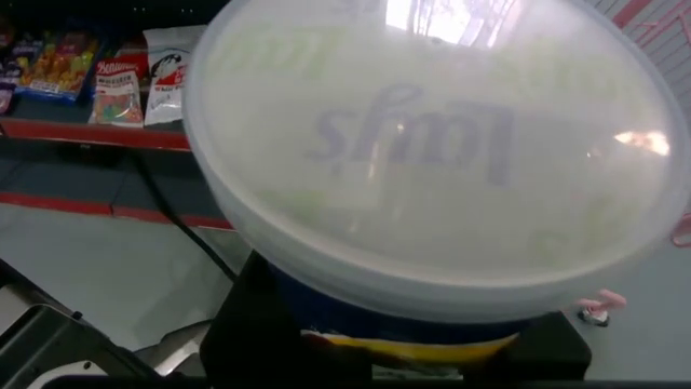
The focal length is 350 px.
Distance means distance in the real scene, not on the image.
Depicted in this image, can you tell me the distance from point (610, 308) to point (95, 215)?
1633 mm

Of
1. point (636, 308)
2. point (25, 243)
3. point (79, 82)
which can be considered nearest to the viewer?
point (79, 82)

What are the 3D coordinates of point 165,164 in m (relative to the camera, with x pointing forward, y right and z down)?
(1.189, -0.598, -0.103)

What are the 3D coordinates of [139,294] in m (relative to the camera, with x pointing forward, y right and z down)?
(1.114, -0.643, 0.312)

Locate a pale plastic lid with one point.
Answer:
(433, 151)

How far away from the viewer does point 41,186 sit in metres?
1.200

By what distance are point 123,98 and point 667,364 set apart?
1.470 metres

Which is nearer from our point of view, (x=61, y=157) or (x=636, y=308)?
(x=636, y=308)

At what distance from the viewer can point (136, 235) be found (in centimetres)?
118.8

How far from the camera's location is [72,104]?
0.788m

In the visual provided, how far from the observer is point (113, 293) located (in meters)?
1.122

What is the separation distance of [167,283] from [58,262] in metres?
0.401

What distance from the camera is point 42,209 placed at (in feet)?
4.107

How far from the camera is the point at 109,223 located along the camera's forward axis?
1211 millimetres

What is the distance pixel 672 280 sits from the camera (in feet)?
3.241

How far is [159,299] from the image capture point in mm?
1103

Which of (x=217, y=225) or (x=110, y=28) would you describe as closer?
(x=110, y=28)

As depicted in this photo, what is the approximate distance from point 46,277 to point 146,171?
0.471 metres
